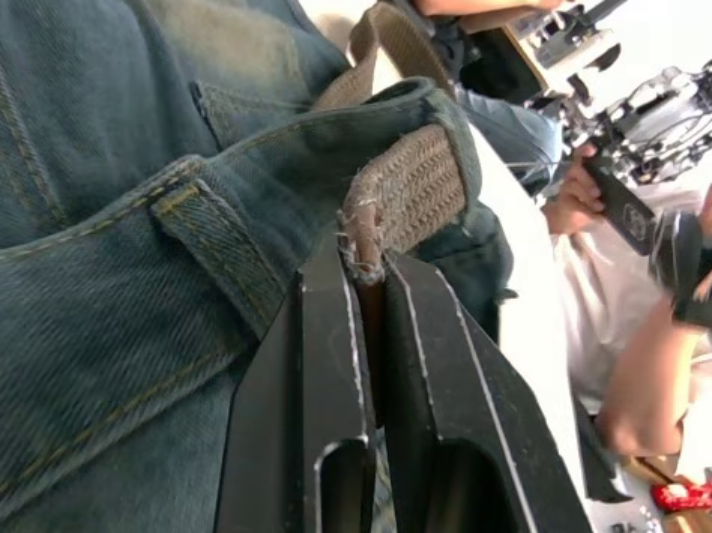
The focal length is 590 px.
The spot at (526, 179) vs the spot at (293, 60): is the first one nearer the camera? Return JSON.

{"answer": false}

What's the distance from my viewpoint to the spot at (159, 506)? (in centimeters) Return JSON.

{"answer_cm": 12.0}

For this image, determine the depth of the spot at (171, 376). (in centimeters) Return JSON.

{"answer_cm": 13.1}

